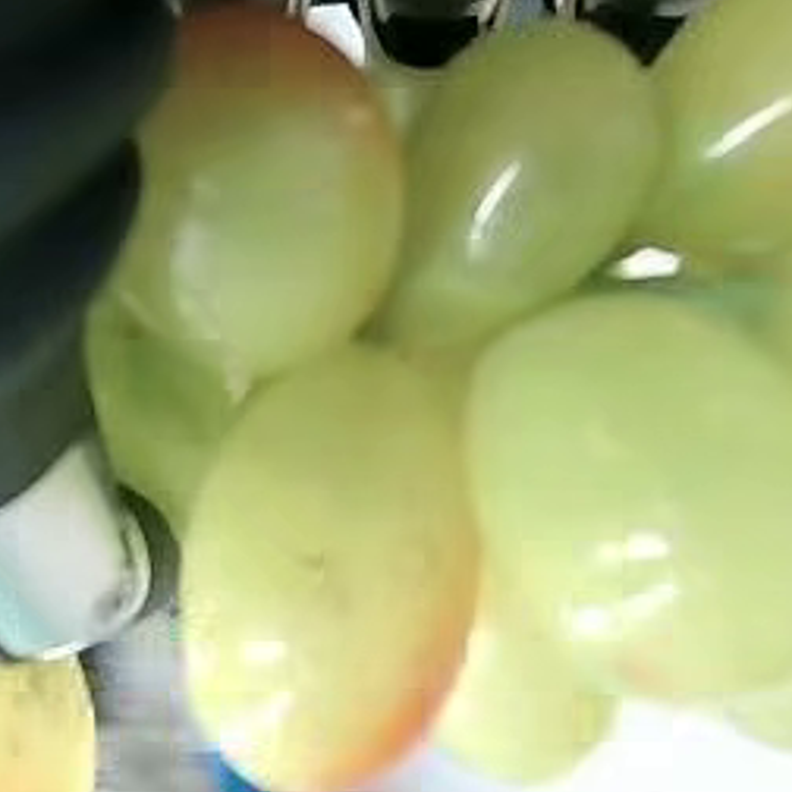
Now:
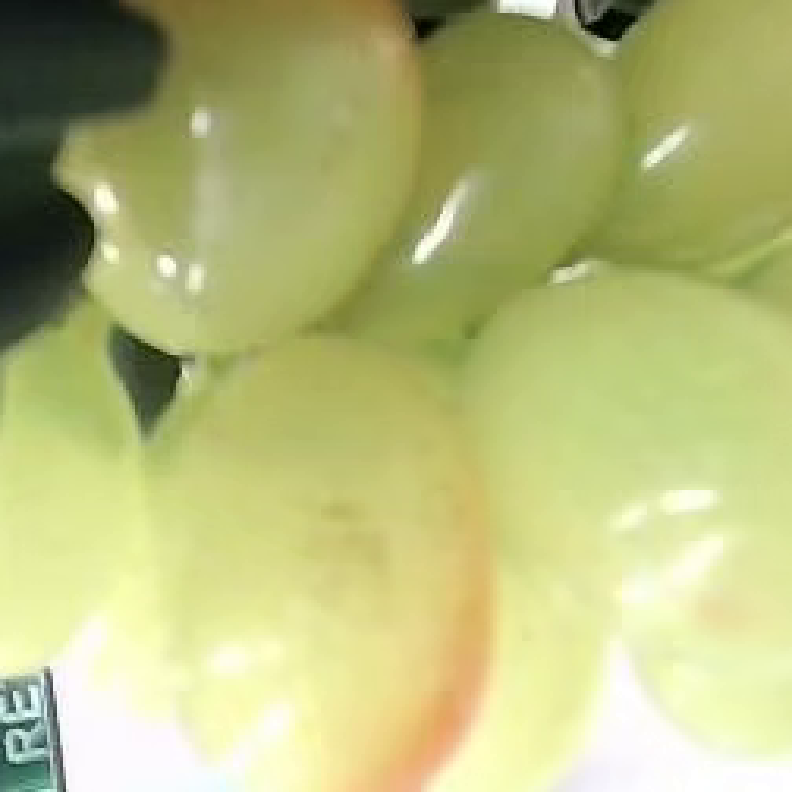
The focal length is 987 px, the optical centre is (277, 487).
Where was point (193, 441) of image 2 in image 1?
moved
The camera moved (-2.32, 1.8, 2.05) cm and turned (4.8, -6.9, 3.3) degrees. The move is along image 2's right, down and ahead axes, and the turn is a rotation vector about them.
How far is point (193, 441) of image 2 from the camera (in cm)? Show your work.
Match in image 1: it moved, so can't triangulate
Depth ≈ 8.5 cm
